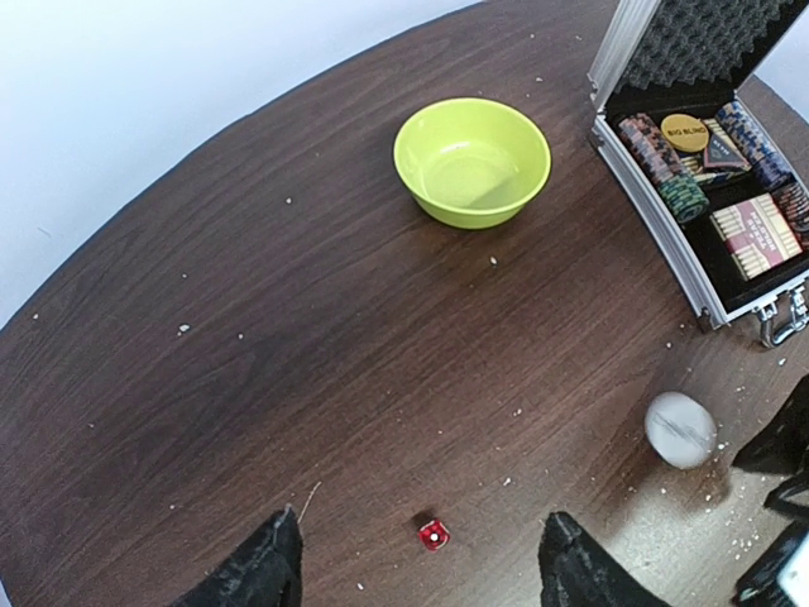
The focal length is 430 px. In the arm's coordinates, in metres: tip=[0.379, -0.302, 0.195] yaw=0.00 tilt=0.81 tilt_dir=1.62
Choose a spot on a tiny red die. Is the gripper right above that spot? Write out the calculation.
Tiny red die: pixel (434, 534)
Spot straight below the gripper: (432, 501)
Offset right in the image ≈ 0.001 m
Offset up in the image ≈ -0.021 m
Image right, in the arm's axes = (cos(yaw), sin(yaw)) = (cos(0.00), sin(0.00)) = (1.000, 0.000)
Image up, in the arm's axes = (-sin(yaw), cos(yaw)) = (0.000, 1.000)
Move = offset right × image right + offset up × image up = 0.001 × (1.000, 0.000) + (-0.021) × (0.000, 1.000) = (0.001, -0.021) m
Target = tip + move = (0.379, -0.302) + (0.001, -0.021) = (0.380, -0.323) m
Distance to move = √(0.001² + (-0.021)²) = 0.021 m
Lined up (within 0.02 m)? 0.021 ≥ 0.02, so no
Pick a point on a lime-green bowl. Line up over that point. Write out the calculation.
Lime-green bowl: pixel (470, 157)
Spot straight below the gripper: (432, 501)
Offset right in the image ≈ 0.035 m
Offset up in the image ≈ 0.263 m
Image right, in the arm's axes = (cos(yaw), sin(yaw)) = (cos(0.00), sin(0.00)) = (1.000, 0.000)
Image up, in the arm's axes = (-sin(yaw), cos(yaw)) = (0.000, 1.000)
Move = offset right × image right + offset up × image up = 0.035 × (1.000, 0.000) + 0.263 × (0.000, 1.000) = (0.035, 0.263) m
Target = tip + move = (0.379, -0.302) + (0.035, 0.263) = (0.414, -0.039) m
Distance to move = √(0.035² + 0.263²) = 0.265 m
Already lined up (within 0.02 m)? 0.265 ≥ 0.02, so no
